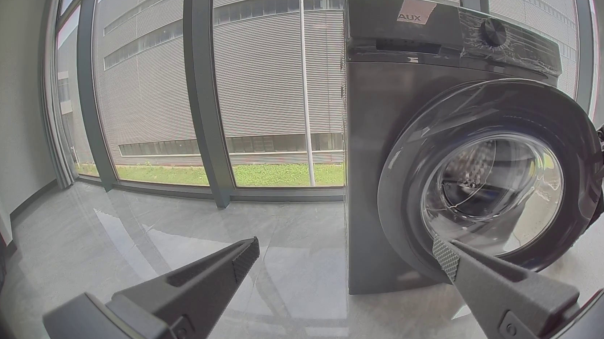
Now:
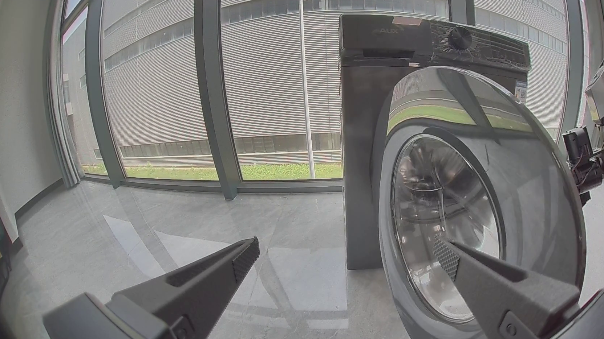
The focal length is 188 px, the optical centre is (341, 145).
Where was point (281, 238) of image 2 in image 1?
[277, 253]
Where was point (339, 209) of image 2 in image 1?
[339, 220]
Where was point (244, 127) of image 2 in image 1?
[238, 129]
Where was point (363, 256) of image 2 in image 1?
[367, 281]
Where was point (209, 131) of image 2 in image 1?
[198, 133]
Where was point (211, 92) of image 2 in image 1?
[201, 92]
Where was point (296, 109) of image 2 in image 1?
[295, 109]
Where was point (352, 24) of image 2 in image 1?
[363, 8]
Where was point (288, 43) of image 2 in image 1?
[288, 42]
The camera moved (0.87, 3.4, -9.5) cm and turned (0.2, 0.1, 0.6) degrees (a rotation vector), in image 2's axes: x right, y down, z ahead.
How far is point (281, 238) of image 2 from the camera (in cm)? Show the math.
In image 1: (277, 253)
Lens distortion: too large to triangulate
Estimated depth ≈ 80.4 cm
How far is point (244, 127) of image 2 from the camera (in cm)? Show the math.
In image 1: (238, 129)
Lens distortion: too large to triangulate
Estimated depth ≈ 110.0 cm
